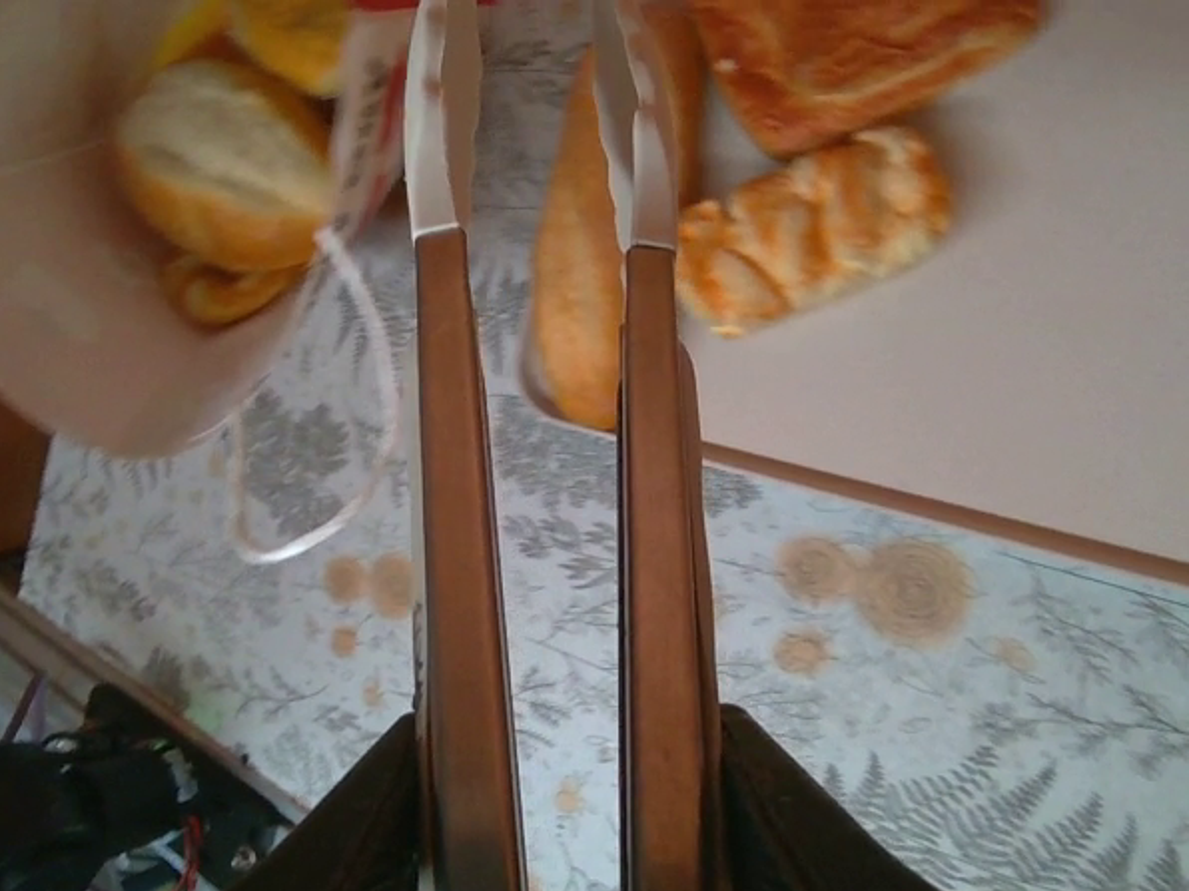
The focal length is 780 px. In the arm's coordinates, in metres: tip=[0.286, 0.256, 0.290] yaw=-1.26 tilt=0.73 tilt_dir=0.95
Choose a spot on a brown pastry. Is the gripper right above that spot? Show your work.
Brown pastry: pixel (854, 210)
Spot straight below the gripper: (569, 745)
Gap right in the picture ~ 0.012 m
Gap up in the picture ~ 0.157 m
Picture right, in the arm's axes = (cos(yaw), sin(yaw)) = (cos(-1.26), sin(-1.26)) = (0.306, -0.952)
Picture up, in the arm's axes = (-sin(yaw), cos(yaw)) = (0.952, 0.306)
Move = gap right * picture right + gap up * picture up = 0.012 * (0.306, -0.952) + 0.157 * (0.952, 0.306) = (0.153, 0.037) m
New position = tip + move = (0.286, 0.256) + (0.153, 0.037) = (0.439, 0.293) m
Length of the move = sqrt(0.153**2 + 0.037**2) = 0.157 m
Lined up (within 0.02 m)? 0.157 >= 0.02, so no
